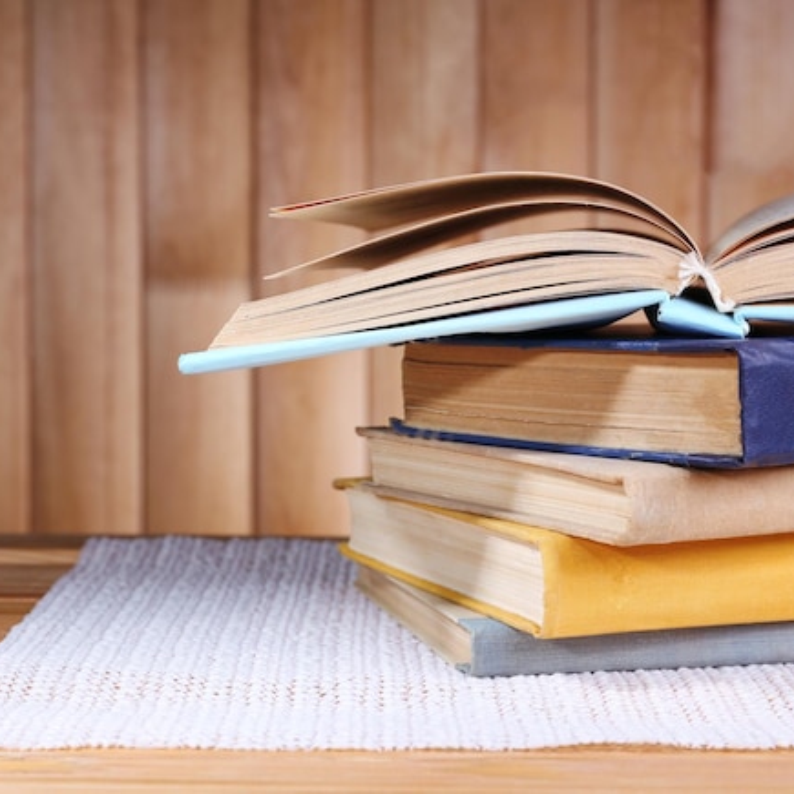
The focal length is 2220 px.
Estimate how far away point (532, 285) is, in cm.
61.1
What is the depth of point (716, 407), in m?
0.603
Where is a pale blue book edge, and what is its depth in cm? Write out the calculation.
Location: (426, 331)
Endpoints: (177, 364), (667, 298)
Size in the image = √((667 - 177)² + (364 - 298)²) = 494 px
Actual size ≈ 13.5 cm
Distance from the camera = focal length × actual size / size in the image = 2220 × 13.5 / 494 = 60.7 cm
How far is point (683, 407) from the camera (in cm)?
60.8
